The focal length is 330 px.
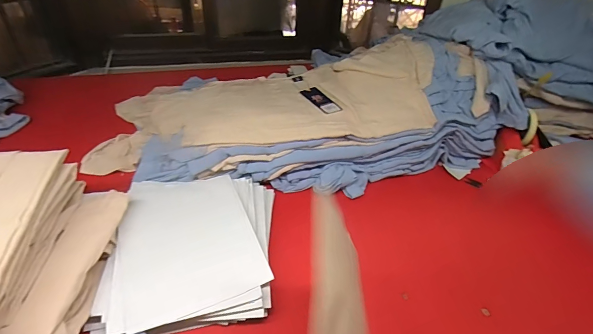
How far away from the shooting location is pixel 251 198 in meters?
0.630

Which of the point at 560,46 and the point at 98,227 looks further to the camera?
the point at 560,46

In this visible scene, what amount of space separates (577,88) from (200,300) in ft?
3.373

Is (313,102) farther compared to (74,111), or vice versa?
(74,111)

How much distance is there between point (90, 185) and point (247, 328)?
1.431 ft

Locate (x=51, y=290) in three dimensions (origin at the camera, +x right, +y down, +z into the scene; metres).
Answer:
(-0.320, 0.161, 0.436)

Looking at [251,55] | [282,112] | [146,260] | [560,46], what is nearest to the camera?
[146,260]

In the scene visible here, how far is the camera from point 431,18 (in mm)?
961

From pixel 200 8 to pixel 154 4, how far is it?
0.179m

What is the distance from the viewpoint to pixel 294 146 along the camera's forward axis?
676 millimetres

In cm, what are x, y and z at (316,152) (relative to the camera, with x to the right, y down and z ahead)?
(4.0, -2.9, 68.3)

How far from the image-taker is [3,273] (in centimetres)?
37.6

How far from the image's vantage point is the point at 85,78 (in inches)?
38.72

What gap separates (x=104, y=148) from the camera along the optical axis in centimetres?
74.3

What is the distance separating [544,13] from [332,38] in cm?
75.0

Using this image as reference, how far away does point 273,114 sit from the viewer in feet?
2.321

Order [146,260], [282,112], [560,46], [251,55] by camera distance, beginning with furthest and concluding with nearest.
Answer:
[251,55] > [560,46] > [282,112] > [146,260]

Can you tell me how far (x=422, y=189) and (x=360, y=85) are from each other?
28.6 centimetres

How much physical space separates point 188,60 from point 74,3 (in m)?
0.425

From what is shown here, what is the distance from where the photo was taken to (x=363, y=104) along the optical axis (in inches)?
30.11

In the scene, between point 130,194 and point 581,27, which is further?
point 581,27

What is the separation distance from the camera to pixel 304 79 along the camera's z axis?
0.853 m

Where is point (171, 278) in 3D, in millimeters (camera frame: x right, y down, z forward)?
(-186, 166, 496)
